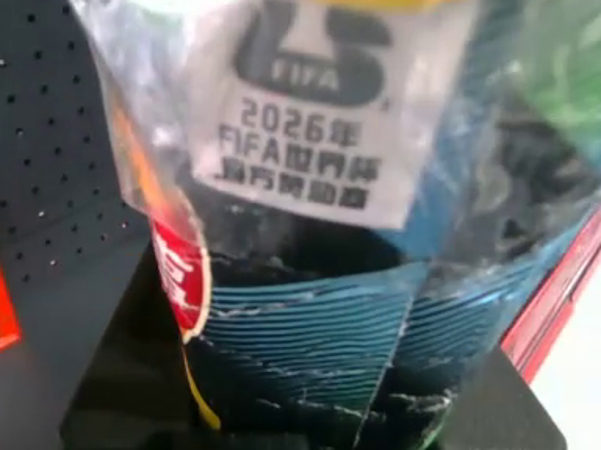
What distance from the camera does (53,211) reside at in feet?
1.22

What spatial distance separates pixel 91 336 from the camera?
384 millimetres

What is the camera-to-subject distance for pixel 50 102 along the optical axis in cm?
33.2

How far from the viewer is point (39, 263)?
1.254 ft

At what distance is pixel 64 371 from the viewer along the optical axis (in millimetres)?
353

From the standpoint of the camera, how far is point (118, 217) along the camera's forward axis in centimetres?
43.1

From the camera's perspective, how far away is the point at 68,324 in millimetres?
389

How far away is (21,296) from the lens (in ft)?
1.24
